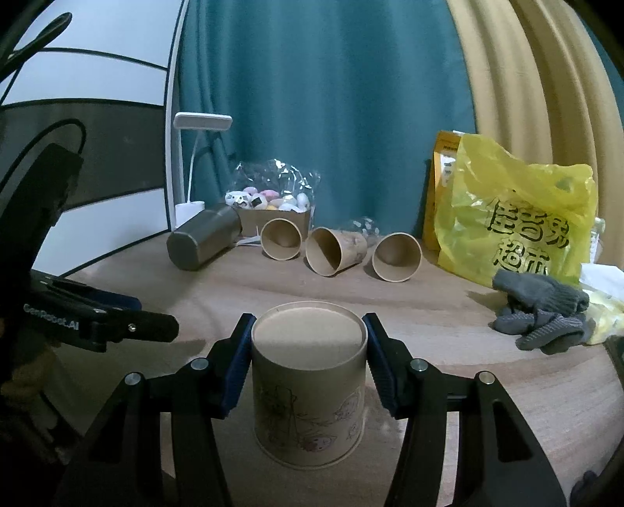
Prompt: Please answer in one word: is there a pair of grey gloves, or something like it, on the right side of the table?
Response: Yes

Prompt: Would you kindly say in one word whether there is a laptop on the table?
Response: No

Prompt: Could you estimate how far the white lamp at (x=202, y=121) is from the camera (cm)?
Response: ~47.5 cm.

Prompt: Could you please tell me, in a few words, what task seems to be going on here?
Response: Gripping a paper cup

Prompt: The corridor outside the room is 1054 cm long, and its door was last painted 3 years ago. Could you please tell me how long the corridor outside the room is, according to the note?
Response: The corridor outside the room is 1054 cm long.

